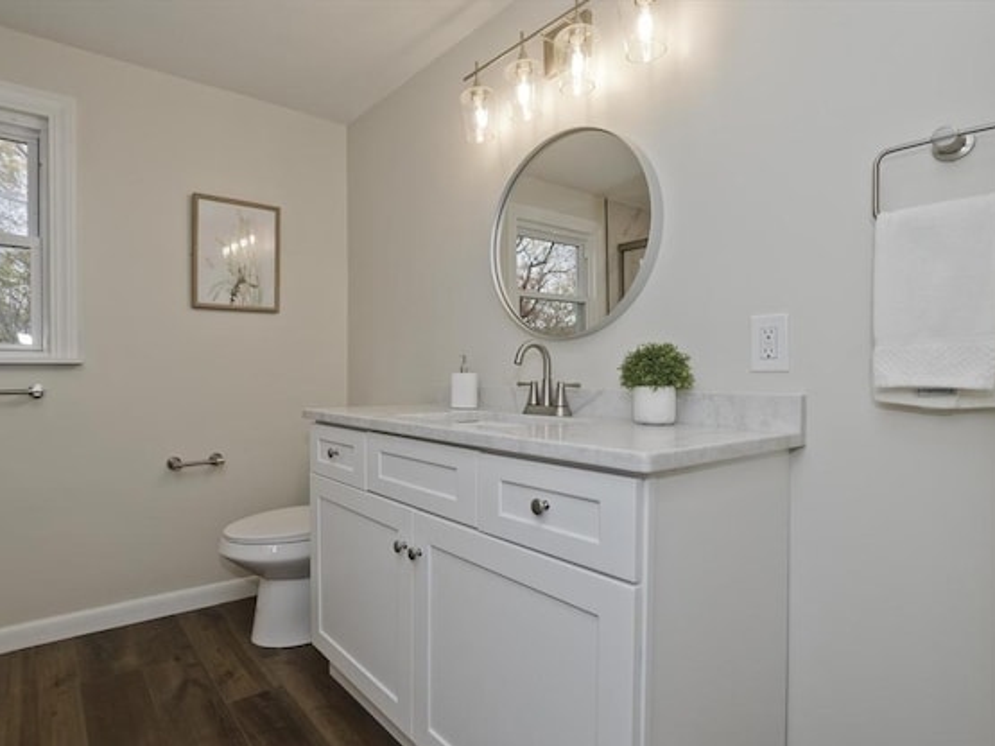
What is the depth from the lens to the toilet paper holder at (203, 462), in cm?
244.7
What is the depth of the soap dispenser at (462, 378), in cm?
195.8
